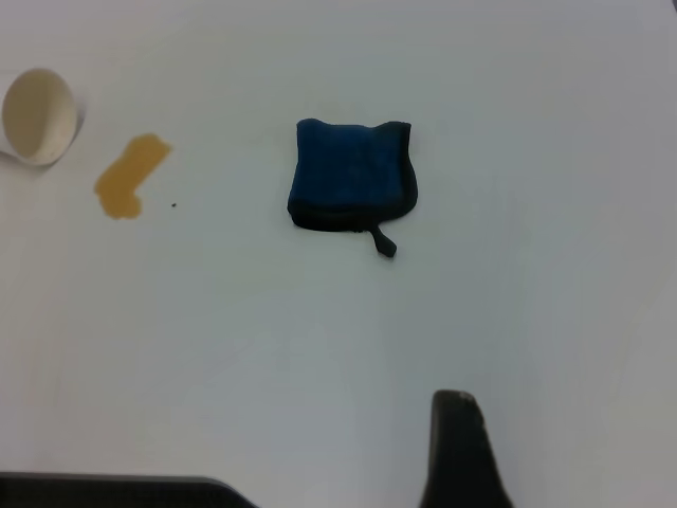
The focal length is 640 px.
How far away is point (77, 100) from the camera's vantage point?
26.67 inches

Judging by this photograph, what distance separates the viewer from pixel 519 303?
524 millimetres

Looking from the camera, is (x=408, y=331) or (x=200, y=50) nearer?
(x=408, y=331)

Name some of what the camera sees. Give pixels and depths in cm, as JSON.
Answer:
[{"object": "rag", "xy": [350, 175], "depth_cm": 59.2}, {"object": "stain", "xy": [130, 177], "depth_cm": 61.6}]

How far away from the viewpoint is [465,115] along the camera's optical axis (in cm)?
64.2

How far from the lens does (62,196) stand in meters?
0.61

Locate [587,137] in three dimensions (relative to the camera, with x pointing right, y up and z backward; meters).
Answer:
(0.243, 0.117, -0.620)

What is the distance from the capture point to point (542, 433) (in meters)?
0.47

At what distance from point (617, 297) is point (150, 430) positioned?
379mm

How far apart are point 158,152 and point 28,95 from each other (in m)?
0.12

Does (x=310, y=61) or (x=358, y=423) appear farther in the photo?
(x=310, y=61)

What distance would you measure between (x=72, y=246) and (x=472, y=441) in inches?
21.05

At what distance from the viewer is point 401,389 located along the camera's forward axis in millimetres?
488

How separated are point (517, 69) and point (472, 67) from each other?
1.83 inches

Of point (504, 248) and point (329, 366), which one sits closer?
point (329, 366)

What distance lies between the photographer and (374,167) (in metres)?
0.60

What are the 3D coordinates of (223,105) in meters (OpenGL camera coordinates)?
(-0.112, 0.159, -0.664)

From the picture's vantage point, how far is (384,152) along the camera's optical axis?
60.6 centimetres
